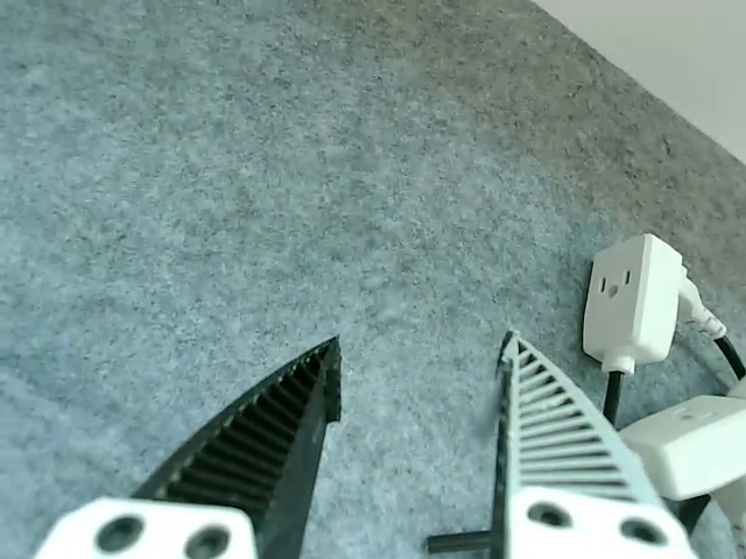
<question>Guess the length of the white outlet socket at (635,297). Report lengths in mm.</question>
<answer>58</answer>
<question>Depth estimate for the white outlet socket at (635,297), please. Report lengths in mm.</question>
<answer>208</answer>
